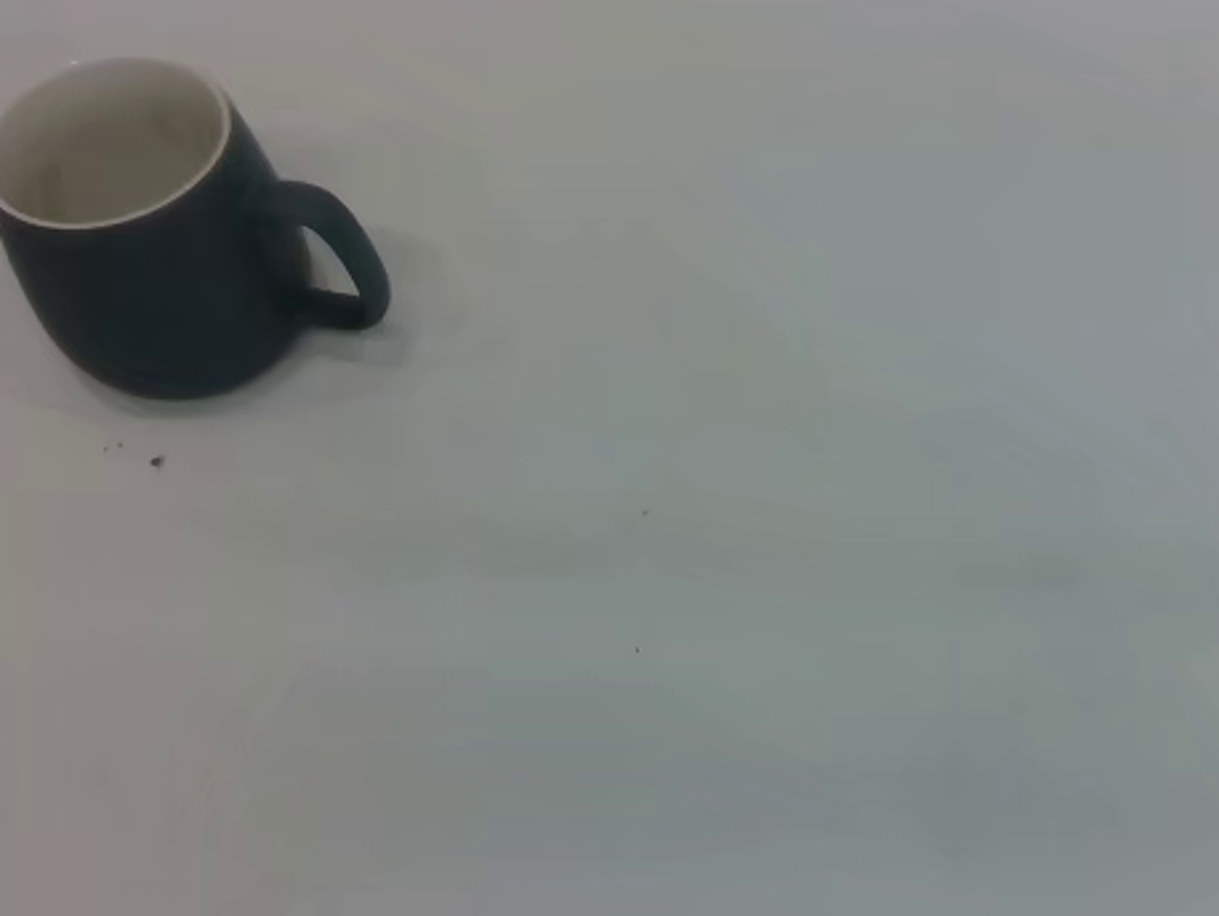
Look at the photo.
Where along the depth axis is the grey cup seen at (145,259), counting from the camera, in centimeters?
The distance from the camera to the grey cup seen at (145,259) is 52.9 centimeters.
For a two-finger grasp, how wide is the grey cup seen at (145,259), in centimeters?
The grey cup seen at (145,259) has a width of 9.6 centimeters.
